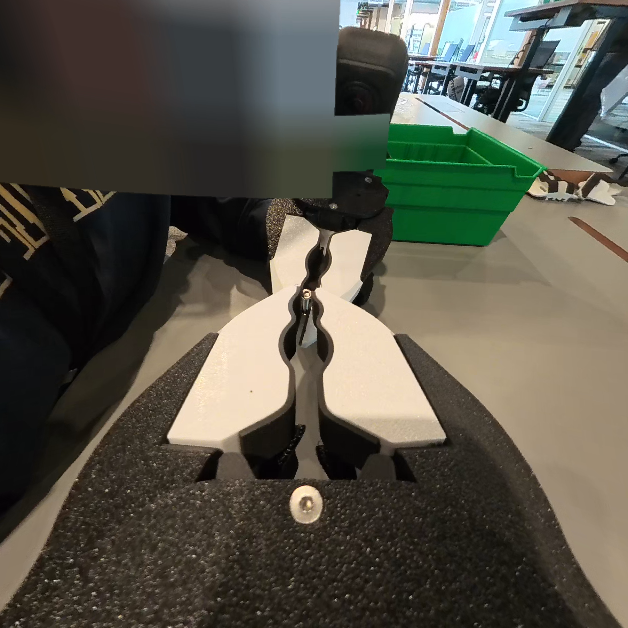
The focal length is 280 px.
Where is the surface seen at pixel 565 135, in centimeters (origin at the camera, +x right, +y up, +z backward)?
(224.8, 160.7, -257.5)

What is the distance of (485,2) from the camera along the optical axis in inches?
179.68

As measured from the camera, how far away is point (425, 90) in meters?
4.787

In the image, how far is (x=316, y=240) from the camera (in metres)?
0.191

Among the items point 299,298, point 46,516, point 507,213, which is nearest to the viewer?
point 299,298

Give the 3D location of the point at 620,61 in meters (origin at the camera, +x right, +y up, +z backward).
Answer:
(2.403, 1.996, -2.261)

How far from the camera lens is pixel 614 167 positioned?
313.7 cm

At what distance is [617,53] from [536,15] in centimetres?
70.7

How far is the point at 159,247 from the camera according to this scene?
0.251 m

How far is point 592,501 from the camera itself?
0.174 meters

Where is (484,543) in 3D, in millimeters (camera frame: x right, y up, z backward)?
(26, -36, -45)

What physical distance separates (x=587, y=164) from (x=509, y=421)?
706 mm

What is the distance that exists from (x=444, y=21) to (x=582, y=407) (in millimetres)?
7400

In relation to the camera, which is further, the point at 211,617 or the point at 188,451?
the point at 188,451

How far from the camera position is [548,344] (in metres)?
0.265

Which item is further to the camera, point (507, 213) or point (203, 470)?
point (507, 213)

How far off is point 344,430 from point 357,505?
2.0cm

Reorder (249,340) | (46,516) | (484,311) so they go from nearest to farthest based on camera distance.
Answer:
(249,340)
(46,516)
(484,311)

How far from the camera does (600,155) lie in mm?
3486

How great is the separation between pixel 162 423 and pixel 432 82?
6.516 meters

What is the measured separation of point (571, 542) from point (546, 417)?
7.8 cm

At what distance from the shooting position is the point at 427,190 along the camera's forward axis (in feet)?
1.070

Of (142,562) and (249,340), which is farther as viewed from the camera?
(249,340)
